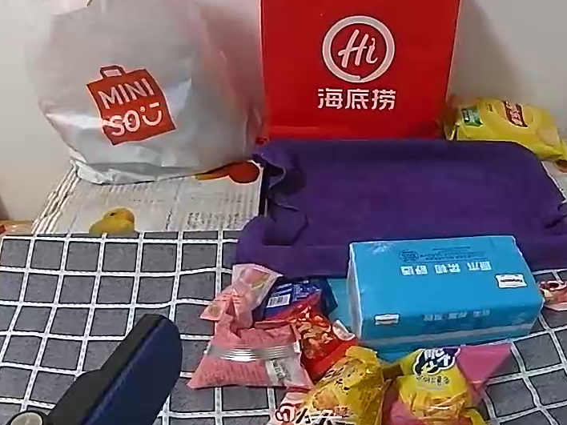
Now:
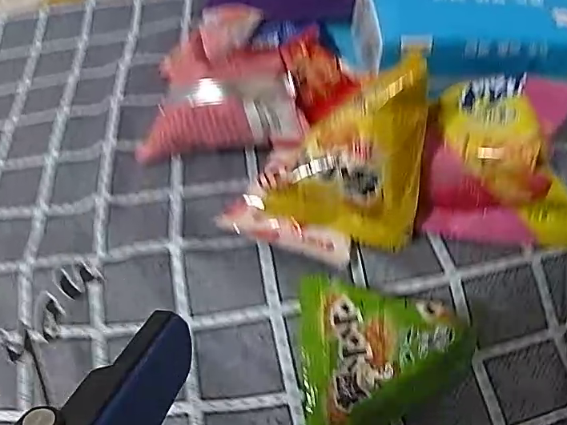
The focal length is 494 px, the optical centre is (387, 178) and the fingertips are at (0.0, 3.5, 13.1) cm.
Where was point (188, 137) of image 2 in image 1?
[227, 379]
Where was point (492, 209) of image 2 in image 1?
out of view
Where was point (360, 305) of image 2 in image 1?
out of view
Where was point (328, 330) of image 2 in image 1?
out of view
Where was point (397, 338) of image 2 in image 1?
out of view
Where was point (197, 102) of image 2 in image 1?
[233, 360]
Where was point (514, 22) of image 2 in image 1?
[465, 289]
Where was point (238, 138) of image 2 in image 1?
[261, 383]
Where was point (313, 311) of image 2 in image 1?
out of view
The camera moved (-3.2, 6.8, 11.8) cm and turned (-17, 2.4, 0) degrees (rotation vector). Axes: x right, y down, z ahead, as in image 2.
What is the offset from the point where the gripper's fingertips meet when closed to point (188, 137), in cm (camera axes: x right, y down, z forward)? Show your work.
Same point in image 1: (227, 379)
Lens distortion: too large to triangulate
Depth by eye ≈ 24.2 cm
Right of the camera ≈ -10.4 cm
Down from the camera ≈ -2.1 cm
From the fingertips = (right, down, depth) - fingertips = (-10.4, -2.1, 24.2) - (0.0, 3.5, 13.1) = (-10.4, -5.6, 11.1) cm
Is that point where the fingertips would close? no
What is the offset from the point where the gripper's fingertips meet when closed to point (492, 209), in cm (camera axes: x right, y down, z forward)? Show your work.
Same point in image 1: out of view, so can't triangulate
Depth by eye ≈ 23.3 cm
Right of the camera = (x - centre x) · depth / focal length = (492 - 387) · 23.3 / 494 = 5.0 cm
Down from the camera = (y - centre y) · depth / focal length = (209 - 178) · 23.3 / 494 = 1.5 cm
From the fingertips = (right, down, depth) - fingertips = (5.0, 1.5, 23.3) - (0.0, 3.5, 13.1) = (5.0, -2.0, 10.2) cm
Is that point where the fingertips would close? no
